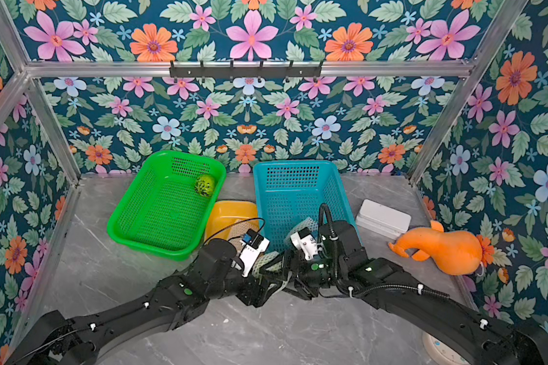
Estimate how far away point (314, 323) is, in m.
0.905
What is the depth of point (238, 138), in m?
1.151
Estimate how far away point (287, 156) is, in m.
1.209
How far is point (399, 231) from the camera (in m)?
1.038
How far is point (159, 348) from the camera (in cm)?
87.0
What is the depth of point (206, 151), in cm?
119.1
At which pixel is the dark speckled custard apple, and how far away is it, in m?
(204, 186), 1.111 m
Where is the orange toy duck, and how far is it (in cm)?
(451, 253), 93.8 cm
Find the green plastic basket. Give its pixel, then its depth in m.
(162, 213), 1.117 m
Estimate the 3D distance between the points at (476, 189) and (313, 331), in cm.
59.7
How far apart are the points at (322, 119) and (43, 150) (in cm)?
86.2
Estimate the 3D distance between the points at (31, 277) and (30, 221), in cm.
16.1
